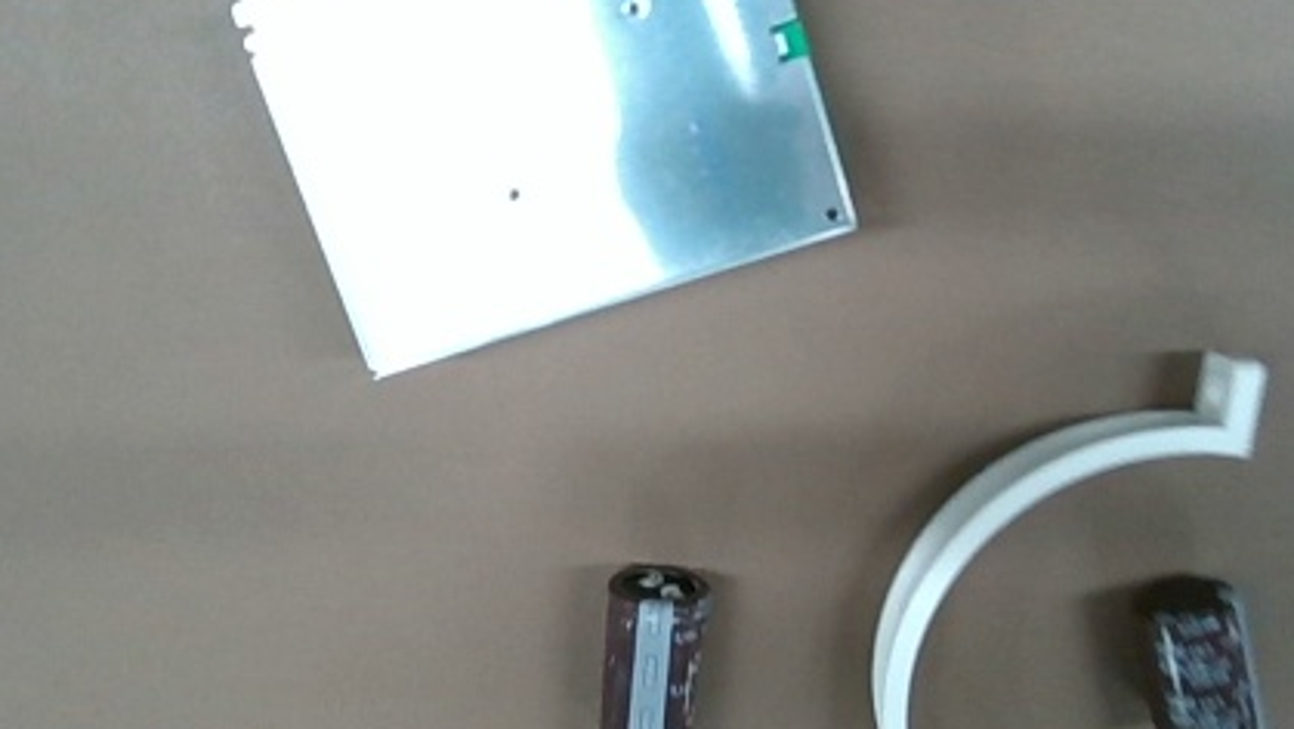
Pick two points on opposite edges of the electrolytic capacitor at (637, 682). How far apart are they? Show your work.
Real span ≈ 2.6 cm
Edge pixels: (604, 678), (696, 689)
Span in the image = √((696 − 604)² + (689 − 678)²) = 93 px
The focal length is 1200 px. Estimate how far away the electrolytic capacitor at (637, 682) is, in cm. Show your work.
Distance from the camera = focal length × real span ÷ span in the image = 1200 × 2.6 ÷ 93 = 33.5 cm
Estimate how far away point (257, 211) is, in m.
0.34
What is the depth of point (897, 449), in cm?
34.9
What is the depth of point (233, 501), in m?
0.36
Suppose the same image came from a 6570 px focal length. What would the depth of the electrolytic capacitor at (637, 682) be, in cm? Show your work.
Distance from the camera = focal length × real span ÷ span in the image = 6570 × 2.6 ÷ 93 = 183.7 cm
